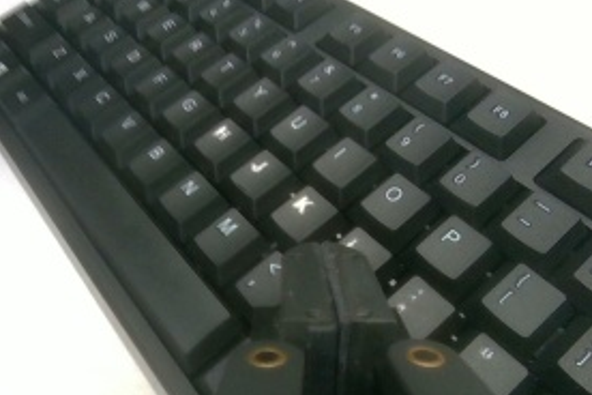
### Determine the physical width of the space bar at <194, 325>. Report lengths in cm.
1.6

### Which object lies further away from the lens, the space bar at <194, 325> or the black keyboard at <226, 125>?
black keyboard

